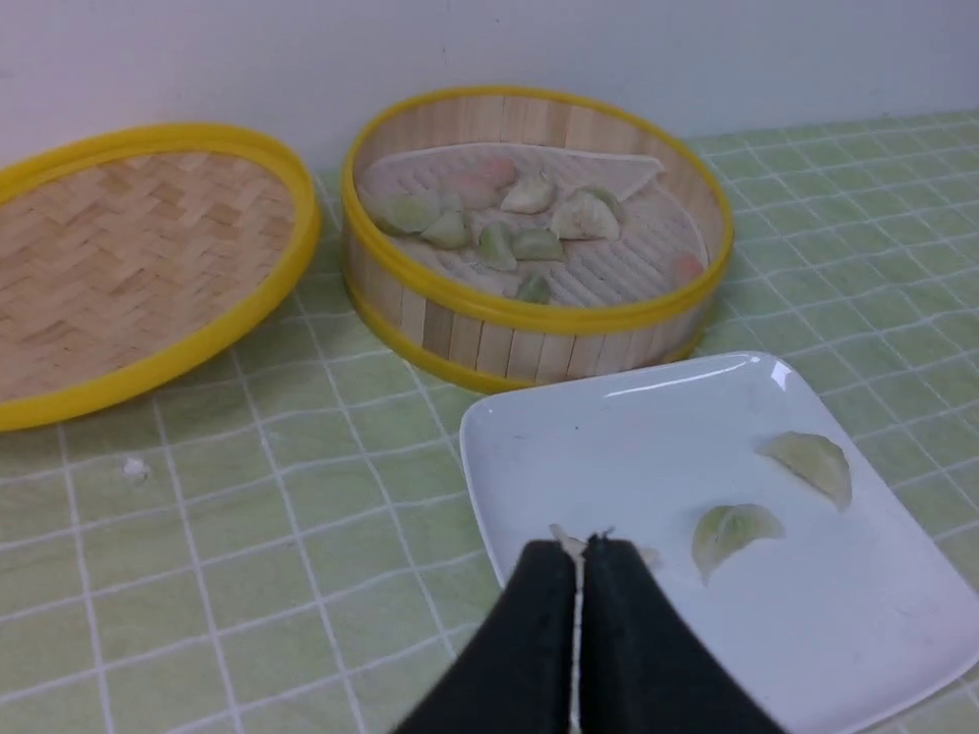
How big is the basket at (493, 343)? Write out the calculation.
Actual span ~ 24.7 cm
Edge pixels: (343, 243), (733, 233)
Apparent span = sqrt((733 - 343)**2 + (243 - 233)**2) = 390 px
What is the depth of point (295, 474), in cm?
48.4
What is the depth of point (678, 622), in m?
0.093
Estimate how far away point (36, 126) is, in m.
0.580
